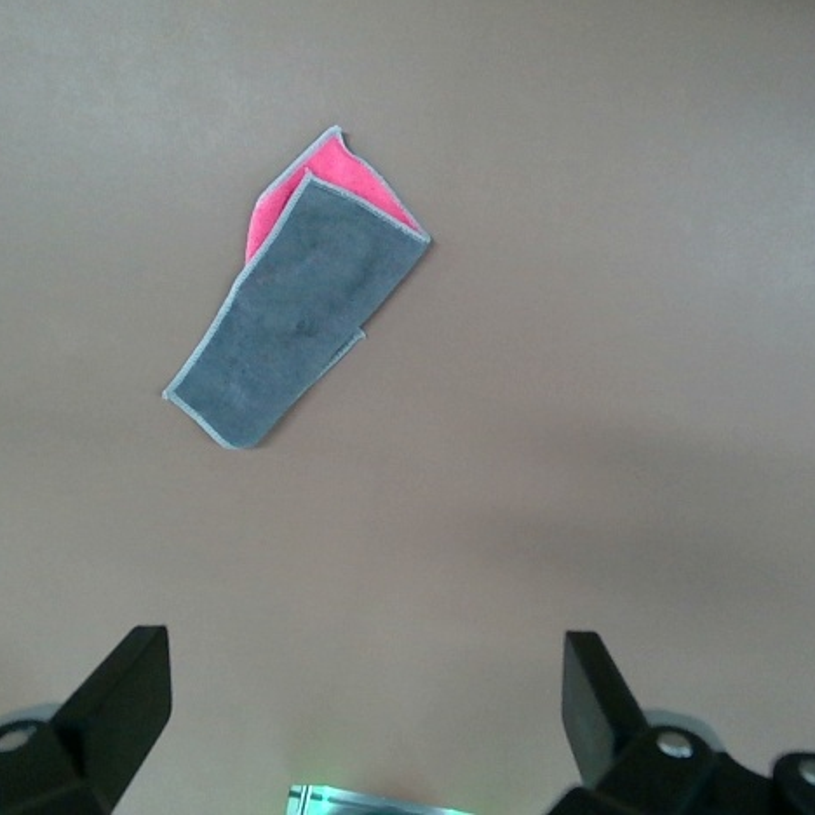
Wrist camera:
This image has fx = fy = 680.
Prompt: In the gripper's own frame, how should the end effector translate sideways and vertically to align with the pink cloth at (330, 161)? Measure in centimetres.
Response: 5.5 cm to the left / 20.5 cm up

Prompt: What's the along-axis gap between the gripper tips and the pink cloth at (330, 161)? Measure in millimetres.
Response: Approximately 396 mm

